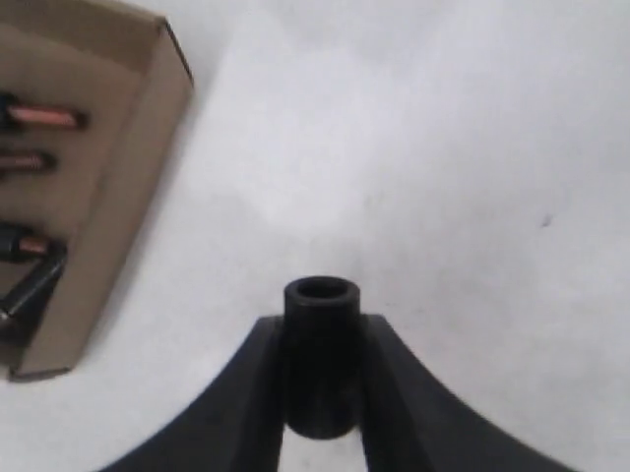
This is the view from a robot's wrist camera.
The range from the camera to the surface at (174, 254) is 273 mm.
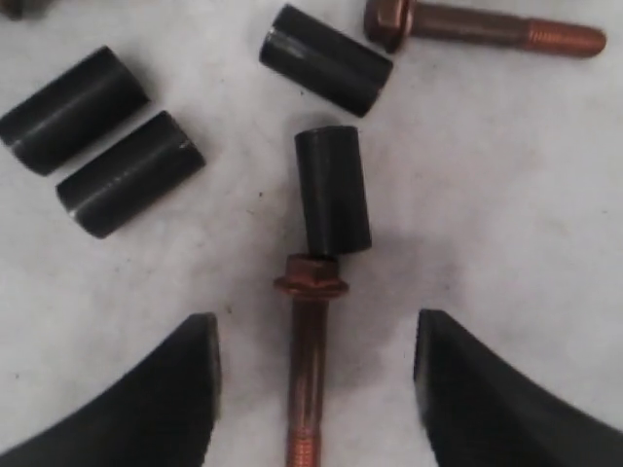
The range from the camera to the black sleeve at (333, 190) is 122 mm.
